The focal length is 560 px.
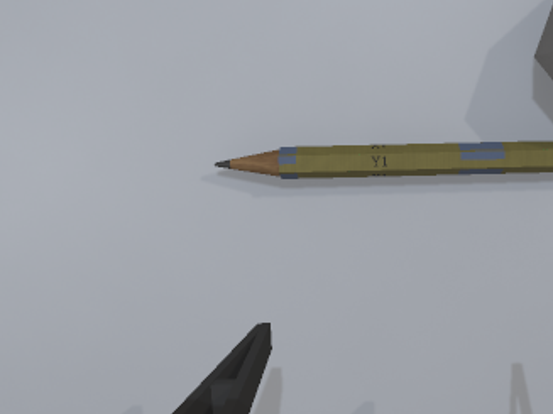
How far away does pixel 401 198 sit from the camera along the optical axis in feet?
0.482

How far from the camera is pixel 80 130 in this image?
0.156 m

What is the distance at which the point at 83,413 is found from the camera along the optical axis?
0.561 feet

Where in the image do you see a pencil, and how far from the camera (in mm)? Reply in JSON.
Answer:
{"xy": [452, 159], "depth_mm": 136}

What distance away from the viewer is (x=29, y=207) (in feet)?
0.532

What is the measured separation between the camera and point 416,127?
14.3 centimetres

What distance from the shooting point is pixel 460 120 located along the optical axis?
0.463ft

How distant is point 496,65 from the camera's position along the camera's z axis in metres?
0.137

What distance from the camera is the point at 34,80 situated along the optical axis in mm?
156
